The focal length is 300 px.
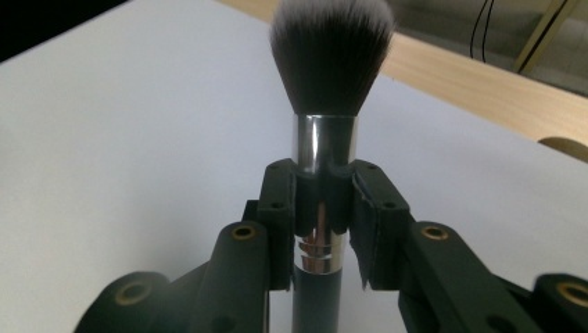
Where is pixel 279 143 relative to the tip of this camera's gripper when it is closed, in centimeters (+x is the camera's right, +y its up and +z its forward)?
(-2.0, 2.5, 13.9)

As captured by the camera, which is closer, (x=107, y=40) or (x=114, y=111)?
(x=114, y=111)

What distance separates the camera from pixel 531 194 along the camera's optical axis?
0.205 m

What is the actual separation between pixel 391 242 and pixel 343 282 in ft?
0.417

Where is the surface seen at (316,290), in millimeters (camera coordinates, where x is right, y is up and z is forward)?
(7, -36, 87)

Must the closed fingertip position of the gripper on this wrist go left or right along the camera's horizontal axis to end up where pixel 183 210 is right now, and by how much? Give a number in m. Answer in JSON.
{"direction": "left", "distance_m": 0.089}

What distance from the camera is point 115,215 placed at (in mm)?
224

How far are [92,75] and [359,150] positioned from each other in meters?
0.304

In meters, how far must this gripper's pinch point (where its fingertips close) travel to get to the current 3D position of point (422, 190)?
0.132

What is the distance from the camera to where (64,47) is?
1.220 feet

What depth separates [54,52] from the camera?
368mm

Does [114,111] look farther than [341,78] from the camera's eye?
Yes

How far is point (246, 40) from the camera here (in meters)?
0.345

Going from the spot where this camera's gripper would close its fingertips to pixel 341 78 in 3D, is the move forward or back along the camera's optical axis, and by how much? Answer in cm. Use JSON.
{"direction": "back", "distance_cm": 4.1}

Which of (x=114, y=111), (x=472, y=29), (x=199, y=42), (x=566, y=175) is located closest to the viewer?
(x=566, y=175)

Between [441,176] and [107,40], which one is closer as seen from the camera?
[441,176]

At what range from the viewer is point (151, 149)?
0.260 metres

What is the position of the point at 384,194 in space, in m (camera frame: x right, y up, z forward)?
(0.022, -0.007, 0.072)

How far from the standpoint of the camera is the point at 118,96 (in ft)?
1.006

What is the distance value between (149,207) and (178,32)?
244mm

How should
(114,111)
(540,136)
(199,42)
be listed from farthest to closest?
(199,42), (114,111), (540,136)

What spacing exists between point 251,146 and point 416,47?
23.2 centimetres

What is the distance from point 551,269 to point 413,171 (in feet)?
0.319

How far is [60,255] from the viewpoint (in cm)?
20.8

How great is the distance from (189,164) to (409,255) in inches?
8.44

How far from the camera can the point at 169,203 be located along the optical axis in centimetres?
22.6

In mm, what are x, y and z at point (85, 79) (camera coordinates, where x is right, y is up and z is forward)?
(-229, 95, 329)
